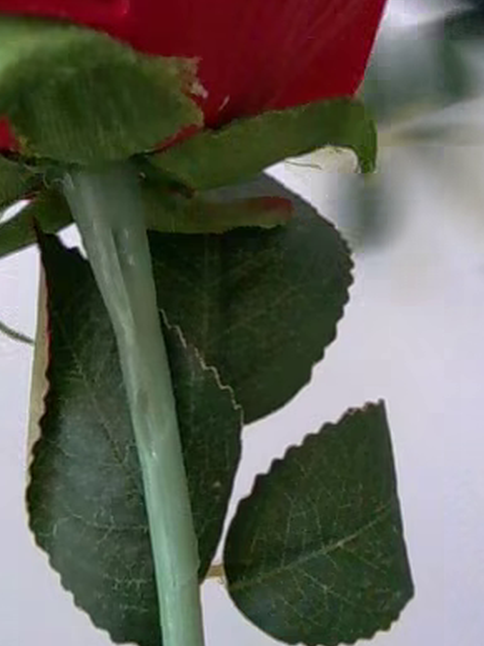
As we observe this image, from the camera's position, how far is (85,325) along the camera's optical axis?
89mm

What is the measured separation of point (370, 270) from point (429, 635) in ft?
0.621

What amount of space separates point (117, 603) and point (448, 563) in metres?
0.296

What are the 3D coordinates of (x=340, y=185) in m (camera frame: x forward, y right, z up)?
(0.324, 0.047, 0.066)

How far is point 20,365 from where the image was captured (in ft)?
0.781

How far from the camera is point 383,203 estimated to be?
13.30 inches

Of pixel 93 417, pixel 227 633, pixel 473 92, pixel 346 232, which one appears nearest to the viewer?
pixel 93 417

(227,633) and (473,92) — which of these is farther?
(473,92)

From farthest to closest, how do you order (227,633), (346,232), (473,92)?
(473,92) → (346,232) → (227,633)

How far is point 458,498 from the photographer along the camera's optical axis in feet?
1.146

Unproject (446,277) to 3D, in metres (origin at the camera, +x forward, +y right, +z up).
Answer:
(0.357, 0.109, 0.024)

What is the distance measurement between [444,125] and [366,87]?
60mm

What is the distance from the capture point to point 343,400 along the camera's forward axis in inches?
12.38

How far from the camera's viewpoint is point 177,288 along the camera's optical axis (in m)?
0.099

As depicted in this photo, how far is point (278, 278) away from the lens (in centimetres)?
10.3

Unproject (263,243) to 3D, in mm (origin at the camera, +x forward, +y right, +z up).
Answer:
(103, 3, 12)

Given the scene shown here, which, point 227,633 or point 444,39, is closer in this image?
point 227,633

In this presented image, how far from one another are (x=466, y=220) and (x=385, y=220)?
60mm

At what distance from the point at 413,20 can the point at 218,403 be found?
1.083 feet

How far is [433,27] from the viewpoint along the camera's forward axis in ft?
1.193

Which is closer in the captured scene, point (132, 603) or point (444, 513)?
point (132, 603)

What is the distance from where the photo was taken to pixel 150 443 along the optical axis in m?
0.085

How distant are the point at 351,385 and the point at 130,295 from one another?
9.71 inches
